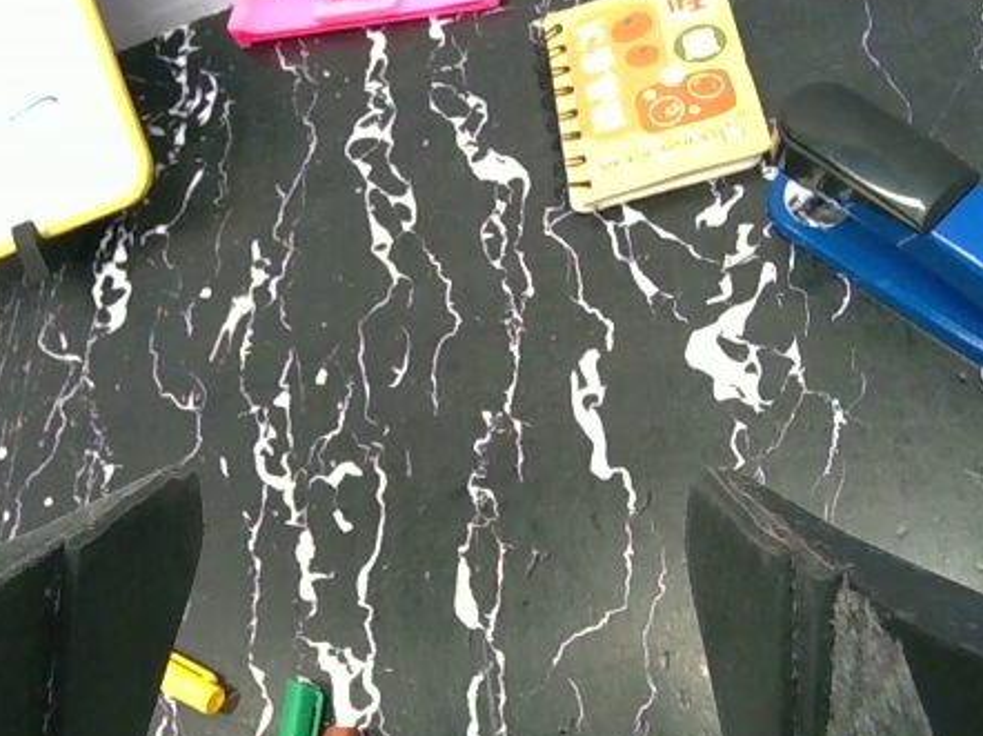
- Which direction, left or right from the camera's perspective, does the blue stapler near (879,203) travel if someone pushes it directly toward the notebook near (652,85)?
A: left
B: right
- A
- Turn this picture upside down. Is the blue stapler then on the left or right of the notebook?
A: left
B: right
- A
